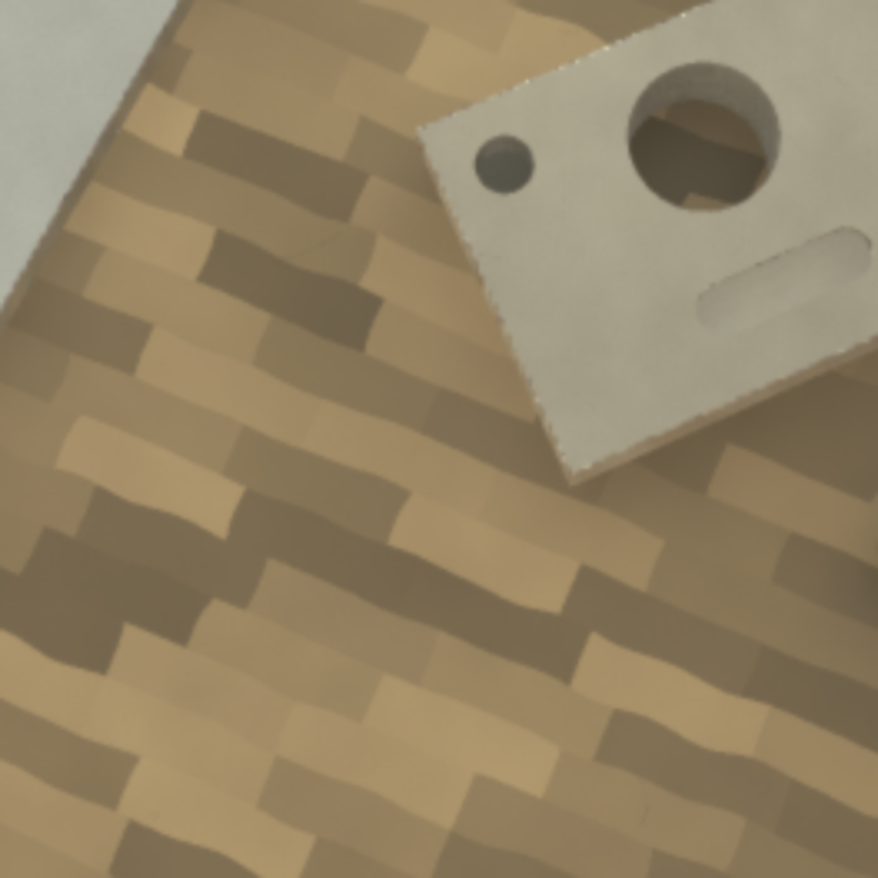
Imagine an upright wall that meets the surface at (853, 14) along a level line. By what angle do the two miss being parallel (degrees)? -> 90
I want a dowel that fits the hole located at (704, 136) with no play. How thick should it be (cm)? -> 3
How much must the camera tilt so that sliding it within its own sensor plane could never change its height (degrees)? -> 6
